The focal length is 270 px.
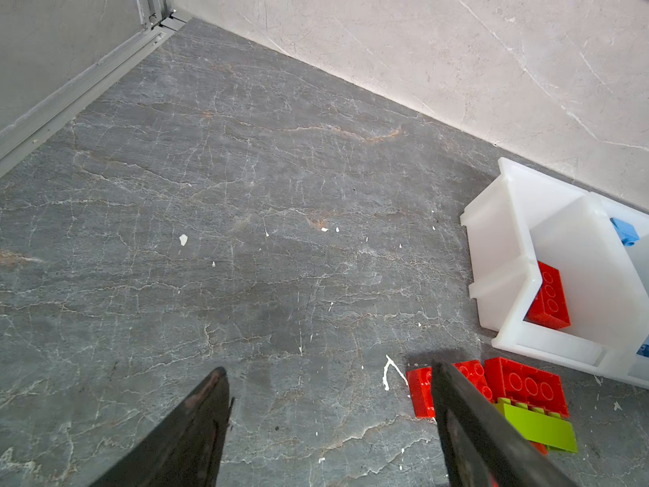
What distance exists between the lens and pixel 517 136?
1.528ft

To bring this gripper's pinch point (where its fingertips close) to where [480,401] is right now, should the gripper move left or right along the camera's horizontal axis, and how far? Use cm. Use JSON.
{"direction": "right", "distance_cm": 3.9}

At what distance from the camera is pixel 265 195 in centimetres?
28.6

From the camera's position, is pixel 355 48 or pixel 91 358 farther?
pixel 355 48

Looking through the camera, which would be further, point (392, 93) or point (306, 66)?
point (392, 93)

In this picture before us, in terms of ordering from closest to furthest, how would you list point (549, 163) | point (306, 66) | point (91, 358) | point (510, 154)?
point (91, 358) < point (306, 66) < point (510, 154) < point (549, 163)

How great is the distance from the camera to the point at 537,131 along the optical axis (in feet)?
1.488

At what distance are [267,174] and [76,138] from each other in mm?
176

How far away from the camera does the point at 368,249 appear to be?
0.286m

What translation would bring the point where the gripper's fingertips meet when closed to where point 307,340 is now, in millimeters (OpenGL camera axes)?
(-17, -28, -133)

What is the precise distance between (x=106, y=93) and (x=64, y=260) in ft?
0.607

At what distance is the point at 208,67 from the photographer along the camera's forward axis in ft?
1.171

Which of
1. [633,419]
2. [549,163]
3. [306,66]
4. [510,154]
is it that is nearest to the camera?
[633,419]

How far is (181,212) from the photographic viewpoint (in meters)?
0.254

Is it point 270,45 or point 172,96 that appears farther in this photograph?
point 270,45

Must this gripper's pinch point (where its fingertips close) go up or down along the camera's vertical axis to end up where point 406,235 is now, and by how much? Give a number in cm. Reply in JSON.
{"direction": "up", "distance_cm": 5.5}

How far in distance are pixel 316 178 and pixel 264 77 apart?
17.7 cm

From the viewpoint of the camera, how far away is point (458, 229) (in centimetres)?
33.2

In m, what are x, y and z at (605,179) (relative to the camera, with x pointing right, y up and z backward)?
(0.536, 0.114, -0.492)

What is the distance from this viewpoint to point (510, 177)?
0.275m

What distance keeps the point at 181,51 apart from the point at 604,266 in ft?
1.785

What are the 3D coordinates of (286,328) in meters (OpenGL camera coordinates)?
(-0.031, -0.065, -0.230)

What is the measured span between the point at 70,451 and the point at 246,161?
245 millimetres

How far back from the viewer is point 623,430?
263 millimetres

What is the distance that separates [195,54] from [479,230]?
419 mm

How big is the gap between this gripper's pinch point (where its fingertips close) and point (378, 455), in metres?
0.150

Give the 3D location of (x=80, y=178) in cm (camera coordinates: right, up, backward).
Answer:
(-21.4, 5.4, -24.6)
